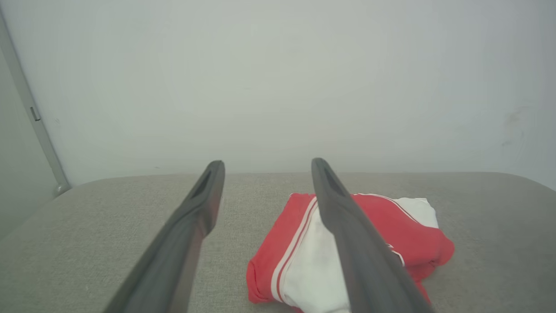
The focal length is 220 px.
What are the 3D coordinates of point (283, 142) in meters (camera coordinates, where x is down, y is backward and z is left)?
(-0.039, -0.627, -0.015)

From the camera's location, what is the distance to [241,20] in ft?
1.632

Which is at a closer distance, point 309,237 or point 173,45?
point 309,237

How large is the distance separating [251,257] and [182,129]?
435mm

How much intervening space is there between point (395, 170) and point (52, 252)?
79.4 centimetres

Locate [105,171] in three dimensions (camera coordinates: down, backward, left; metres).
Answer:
(0.045, -0.631, 0.505)

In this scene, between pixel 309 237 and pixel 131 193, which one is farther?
pixel 131 193

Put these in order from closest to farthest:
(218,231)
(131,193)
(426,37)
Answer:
(218,231), (131,193), (426,37)

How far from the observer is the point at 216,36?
50.6 centimetres

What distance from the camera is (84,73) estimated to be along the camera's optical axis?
51.2 cm

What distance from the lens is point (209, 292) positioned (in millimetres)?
239

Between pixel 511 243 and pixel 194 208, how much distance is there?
0.454 meters

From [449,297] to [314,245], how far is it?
17.5 cm

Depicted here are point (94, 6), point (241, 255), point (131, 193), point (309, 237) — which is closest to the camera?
point (309, 237)

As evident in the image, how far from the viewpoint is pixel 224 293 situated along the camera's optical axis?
0.238m

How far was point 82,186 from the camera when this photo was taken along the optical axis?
438 mm

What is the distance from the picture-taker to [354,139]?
2.094 feet

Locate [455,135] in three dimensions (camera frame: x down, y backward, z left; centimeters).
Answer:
(-6.6, -66.2, -54.9)

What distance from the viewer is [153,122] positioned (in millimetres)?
579

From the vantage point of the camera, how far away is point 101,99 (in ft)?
1.783

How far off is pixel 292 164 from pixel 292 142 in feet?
0.235

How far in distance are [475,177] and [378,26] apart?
428 millimetres

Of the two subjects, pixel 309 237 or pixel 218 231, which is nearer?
pixel 309 237
